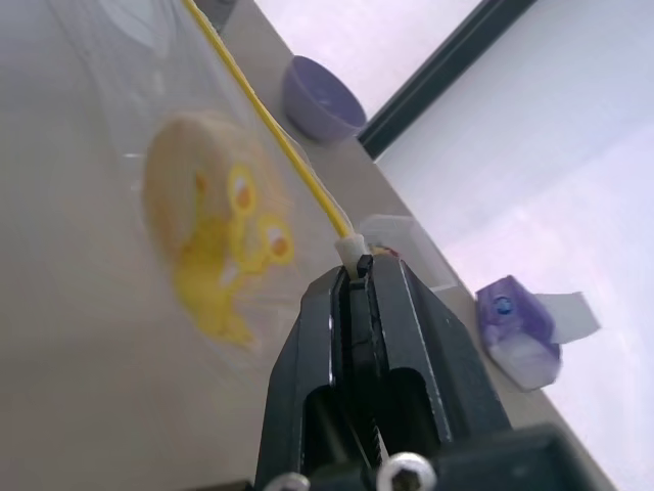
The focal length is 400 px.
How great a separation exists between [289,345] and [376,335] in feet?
0.05

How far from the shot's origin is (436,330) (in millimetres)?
65

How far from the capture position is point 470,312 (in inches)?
23.11

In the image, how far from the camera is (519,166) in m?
0.76

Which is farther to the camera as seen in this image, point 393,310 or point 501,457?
point 393,310

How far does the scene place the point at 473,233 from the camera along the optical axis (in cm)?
83.0

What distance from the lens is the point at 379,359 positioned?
64mm

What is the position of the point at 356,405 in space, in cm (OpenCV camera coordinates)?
(0.6, 2.6, 6.6)

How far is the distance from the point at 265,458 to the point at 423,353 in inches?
1.12

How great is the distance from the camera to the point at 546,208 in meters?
0.75

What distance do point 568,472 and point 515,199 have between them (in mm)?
821

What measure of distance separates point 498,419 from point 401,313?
0.02 m

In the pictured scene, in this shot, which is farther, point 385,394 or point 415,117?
point 415,117

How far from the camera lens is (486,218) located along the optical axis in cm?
81.3

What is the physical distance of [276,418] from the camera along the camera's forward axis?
6.2 cm

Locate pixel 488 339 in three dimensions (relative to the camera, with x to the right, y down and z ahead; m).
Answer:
(0.224, 0.124, 0.534)

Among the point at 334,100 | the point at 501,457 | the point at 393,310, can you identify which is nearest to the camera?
the point at 501,457

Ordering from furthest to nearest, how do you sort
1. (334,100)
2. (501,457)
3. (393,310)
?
(334,100) > (393,310) > (501,457)

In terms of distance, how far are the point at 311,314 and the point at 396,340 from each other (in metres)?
0.02

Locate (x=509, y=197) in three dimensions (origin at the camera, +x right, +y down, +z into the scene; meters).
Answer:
(0.368, -0.094, 0.782)

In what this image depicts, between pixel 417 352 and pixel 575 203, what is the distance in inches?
31.60

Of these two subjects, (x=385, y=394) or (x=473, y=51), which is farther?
(x=473, y=51)

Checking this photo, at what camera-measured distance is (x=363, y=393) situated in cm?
6.7
